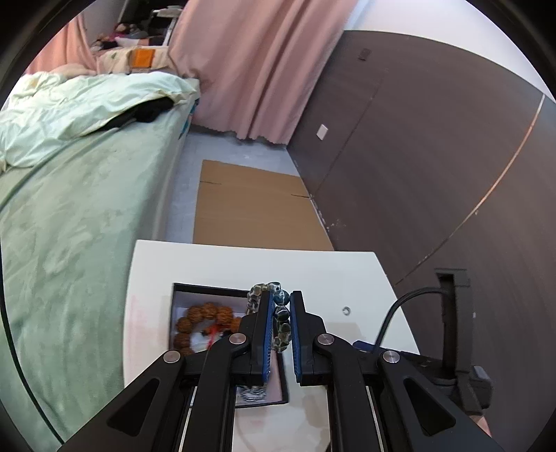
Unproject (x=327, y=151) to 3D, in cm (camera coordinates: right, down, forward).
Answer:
(28.5, -53.8, 117.4)

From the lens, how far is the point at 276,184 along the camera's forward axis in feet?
4.23

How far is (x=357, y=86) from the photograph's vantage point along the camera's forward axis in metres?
0.91

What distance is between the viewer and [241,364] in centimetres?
6.8

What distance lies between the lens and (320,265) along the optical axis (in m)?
0.35

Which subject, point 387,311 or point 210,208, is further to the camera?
point 210,208

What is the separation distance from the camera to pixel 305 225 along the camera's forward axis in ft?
3.71

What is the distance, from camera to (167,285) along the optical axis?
23.4cm

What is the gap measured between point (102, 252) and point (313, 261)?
1.073 feet

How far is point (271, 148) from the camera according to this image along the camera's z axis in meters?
1.62

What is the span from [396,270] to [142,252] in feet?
2.63

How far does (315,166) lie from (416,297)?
987 millimetres

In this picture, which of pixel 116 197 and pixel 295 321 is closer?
pixel 295 321

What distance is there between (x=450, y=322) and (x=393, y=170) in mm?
804

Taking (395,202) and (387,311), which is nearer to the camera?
(387,311)

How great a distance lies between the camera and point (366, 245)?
35.01 inches

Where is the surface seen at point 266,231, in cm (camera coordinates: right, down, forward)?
(-6.2, -4.9, 100.1)
